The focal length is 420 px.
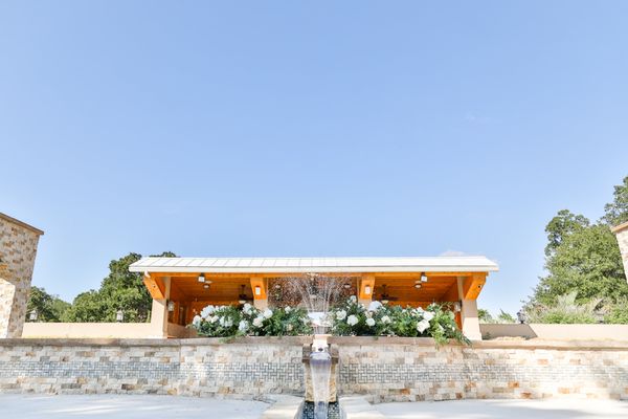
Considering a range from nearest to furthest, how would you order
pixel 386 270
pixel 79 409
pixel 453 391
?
1. pixel 79 409
2. pixel 453 391
3. pixel 386 270

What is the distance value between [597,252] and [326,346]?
2709cm

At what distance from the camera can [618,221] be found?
30.8 meters

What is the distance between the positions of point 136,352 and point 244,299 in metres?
7.09

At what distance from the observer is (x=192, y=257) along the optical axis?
12641 millimetres

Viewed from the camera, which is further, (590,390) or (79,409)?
(590,390)

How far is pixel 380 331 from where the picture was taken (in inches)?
259

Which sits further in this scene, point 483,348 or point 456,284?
point 456,284

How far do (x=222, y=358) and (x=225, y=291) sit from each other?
7.56m

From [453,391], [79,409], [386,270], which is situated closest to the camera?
[79,409]

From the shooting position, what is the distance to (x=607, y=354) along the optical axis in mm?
6535

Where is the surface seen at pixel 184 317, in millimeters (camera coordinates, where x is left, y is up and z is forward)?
(4517, -3786, 14531)

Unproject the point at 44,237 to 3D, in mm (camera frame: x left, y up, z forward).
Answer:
(8487, -873, 13094)

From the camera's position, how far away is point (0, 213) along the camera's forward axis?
10844 millimetres

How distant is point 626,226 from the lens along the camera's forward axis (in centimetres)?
1165

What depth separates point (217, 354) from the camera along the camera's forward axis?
252 inches

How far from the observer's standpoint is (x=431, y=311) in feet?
23.2

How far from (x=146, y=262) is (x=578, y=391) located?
9.95m

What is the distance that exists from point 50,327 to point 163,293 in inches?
197

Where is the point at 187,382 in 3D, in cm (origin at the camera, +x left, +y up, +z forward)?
(193, -265, 635)

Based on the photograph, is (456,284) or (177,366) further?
(456,284)

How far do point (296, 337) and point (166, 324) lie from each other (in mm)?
6497

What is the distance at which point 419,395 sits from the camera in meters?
6.05
